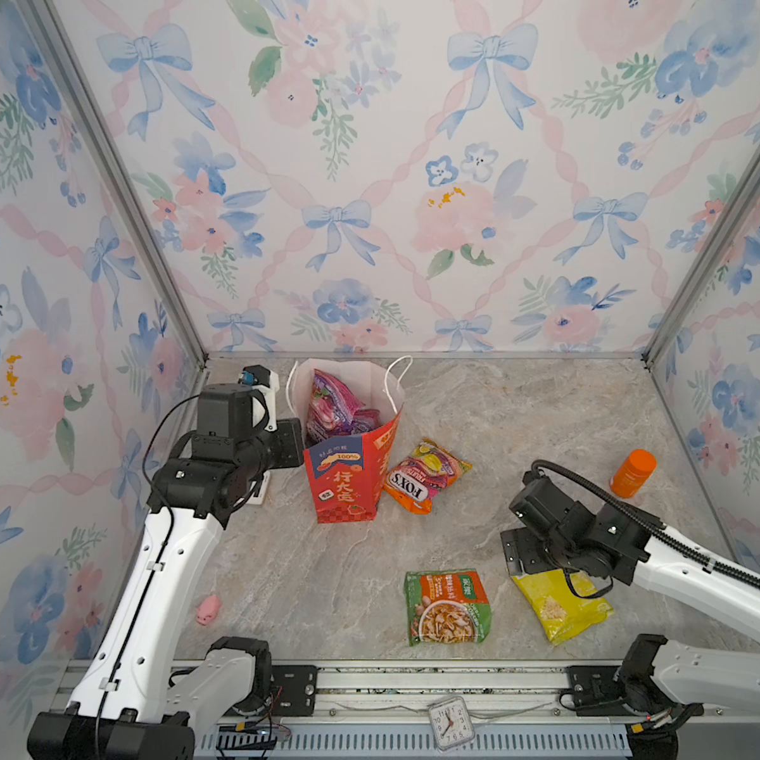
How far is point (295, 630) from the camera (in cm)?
81.8
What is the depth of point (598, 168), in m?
0.91
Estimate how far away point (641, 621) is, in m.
0.82
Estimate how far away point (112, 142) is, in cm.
85.9
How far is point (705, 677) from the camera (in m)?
0.57
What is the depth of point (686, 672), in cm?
59.6
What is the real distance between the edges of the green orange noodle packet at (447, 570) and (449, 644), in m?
0.12
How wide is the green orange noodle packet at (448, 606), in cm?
14.5
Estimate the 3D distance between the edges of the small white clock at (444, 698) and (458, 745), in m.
0.06
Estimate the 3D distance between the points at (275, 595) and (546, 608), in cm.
47.9
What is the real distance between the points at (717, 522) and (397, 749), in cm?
77.4
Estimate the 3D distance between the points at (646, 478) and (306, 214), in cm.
86.6
